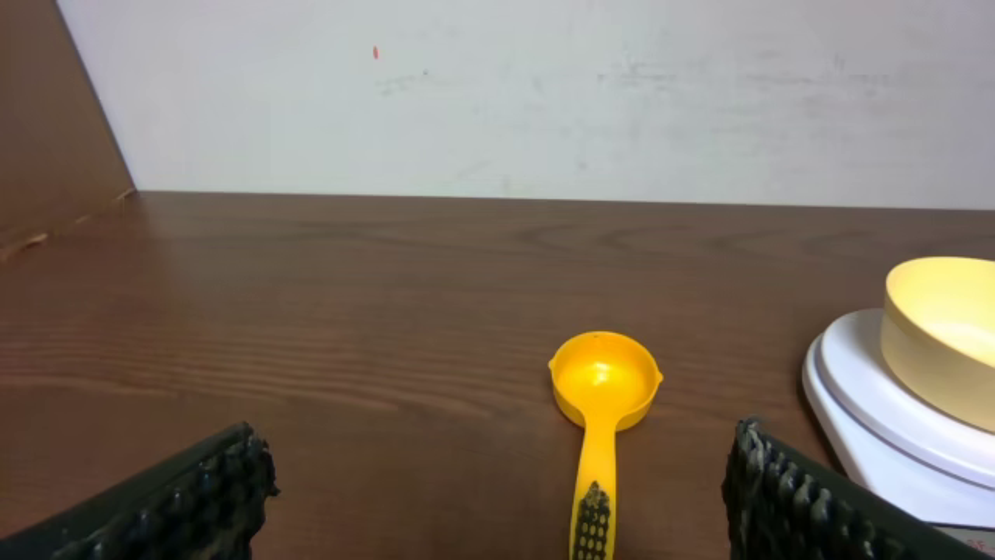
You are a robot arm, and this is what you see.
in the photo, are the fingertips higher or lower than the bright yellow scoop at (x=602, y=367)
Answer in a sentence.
In the photo, the fingertips appear lower than the bright yellow scoop at (x=602, y=367).
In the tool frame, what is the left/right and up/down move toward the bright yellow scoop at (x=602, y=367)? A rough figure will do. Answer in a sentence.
It's 0.07 m right and 0.12 m down.
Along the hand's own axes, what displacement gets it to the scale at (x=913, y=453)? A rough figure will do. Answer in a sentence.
You'd move 0.21 m right, 0.12 m down and 0.12 m forward.
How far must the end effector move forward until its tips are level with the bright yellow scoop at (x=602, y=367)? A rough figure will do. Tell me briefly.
0.20 m.
